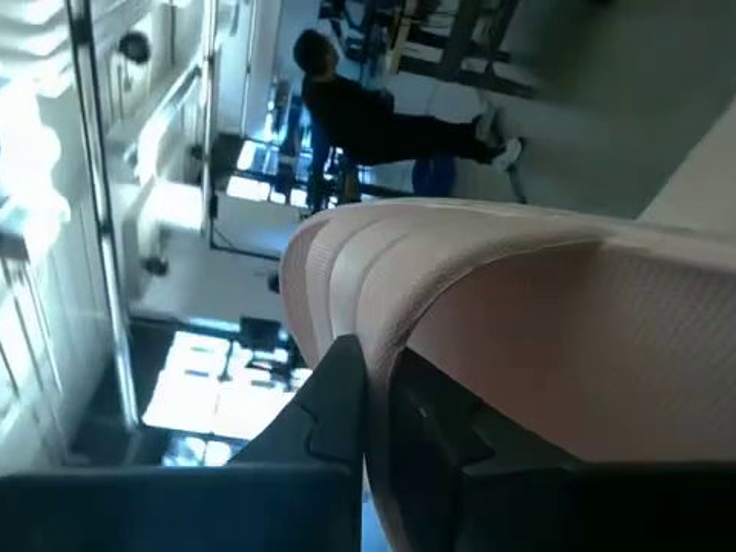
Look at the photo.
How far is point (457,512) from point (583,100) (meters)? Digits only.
2.67
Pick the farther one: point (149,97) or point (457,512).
point (149,97)
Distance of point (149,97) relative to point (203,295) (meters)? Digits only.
1.91
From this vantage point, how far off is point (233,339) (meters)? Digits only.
4.74
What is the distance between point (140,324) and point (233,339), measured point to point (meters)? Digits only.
0.92
